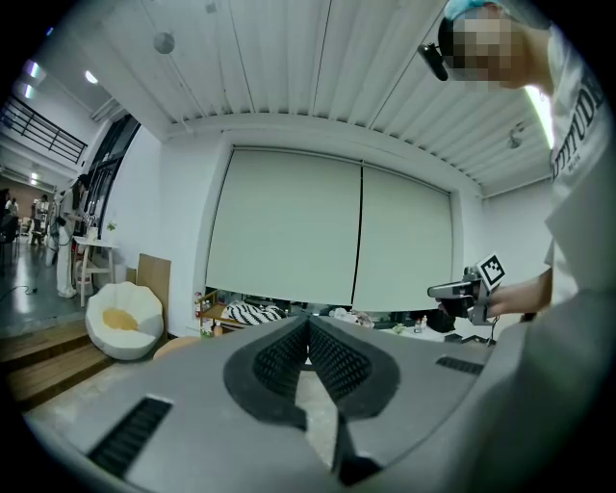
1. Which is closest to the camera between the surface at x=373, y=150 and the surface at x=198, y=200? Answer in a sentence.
From the camera's viewpoint, the closer of the surface at x=373, y=150 and the surface at x=198, y=200 is the surface at x=198, y=200.
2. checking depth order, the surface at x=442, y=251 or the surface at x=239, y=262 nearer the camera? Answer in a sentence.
For the surface at x=442, y=251 versus the surface at x=239, y=262, closer to the camera is the surface at x=239, y=262.
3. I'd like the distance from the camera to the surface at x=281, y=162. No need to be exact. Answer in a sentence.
Looking through the camera, the surface at x=281, y=162 is about 1.7 meters away.
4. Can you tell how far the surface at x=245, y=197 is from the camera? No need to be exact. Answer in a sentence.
In this image, the depth of the surface at x=245, y=197 is roughly 1.6 meters.
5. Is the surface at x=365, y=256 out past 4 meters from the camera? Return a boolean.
False
